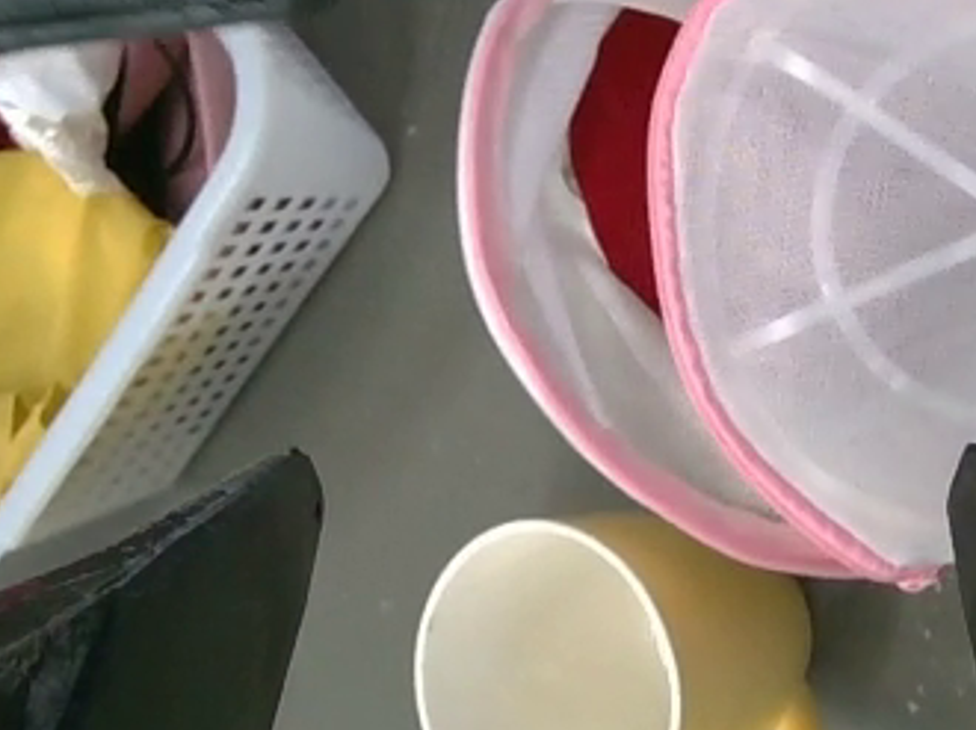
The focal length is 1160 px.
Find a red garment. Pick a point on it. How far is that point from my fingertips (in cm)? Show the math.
Where the fingertips would meet: pixel (633, 477), depth: about 14.9 cm
Red garment: pixel (619, 96), depth: about 27.9 cm
Ahead = object depth - fingertip depth = 27.9 - 14.9 = 13.0 cm
Right of the fingertips: about -0.7 cm
Down from the fingertips: about -7.4 cm
Straight-line distance = sqrt(ahead^2 + right^2 + down^2) = sqrt(13.0^2 + (-0.7)^2 + (-7.4)^2) = 15.0 cm
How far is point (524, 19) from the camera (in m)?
0.255
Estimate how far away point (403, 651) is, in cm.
44.0
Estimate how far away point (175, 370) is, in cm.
42.4
